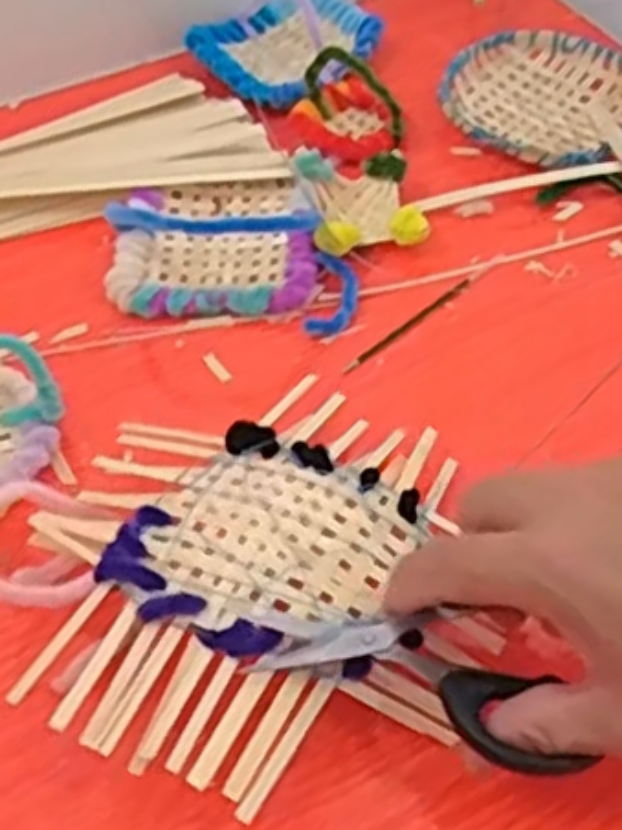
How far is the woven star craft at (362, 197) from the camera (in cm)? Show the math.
Edge pixels: (292, 155), (427, 238)
Physical size ~ 7.6 cm
Size in pixels = sqrt((427 - 292)**2 + (238 - 155)**2) = 158 px
Focal length ~ 1100 px
Distance = focal length * physical size / size in pixels = 1100 * 7.6 / 158 = 52.9 cm
